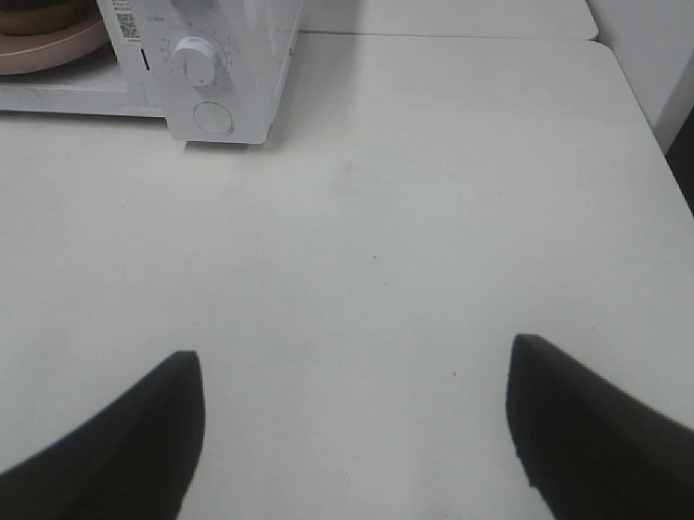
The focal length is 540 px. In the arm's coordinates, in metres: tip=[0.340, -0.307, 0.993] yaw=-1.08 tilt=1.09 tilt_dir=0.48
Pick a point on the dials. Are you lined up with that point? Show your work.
Dials: at (196, 60)
Going straight down, the gripper lands: below the picture
Offset right in the picture ≈ -0.110 m
Offset up in the picture ≈ 0.341 m
Picture right, in the arm's axes = (cos(yaw), sin(yaw)) = (cos(-1.08), sin(-1.08)) = (0.471, -0.882)
Picture up, in the arm's axes = (-sin(yaw), cos(yaw)) = (0.882, 0.471)
Move = offset right × picture right + offset up × picture up = -0.110 × (0.471, -0.882) + 0.341 × (0.882, 0.471) = (0.249, 0.258) m
New position = tip + move = (0.340, -0.307) + (0.249, 0.258) = (0.589, -0.049) m
Length of the move = √(0.249² + 0.258²) = 0.359 m
Lined up (within 0.02 m)? 0.359 ≥ 0.02, so no
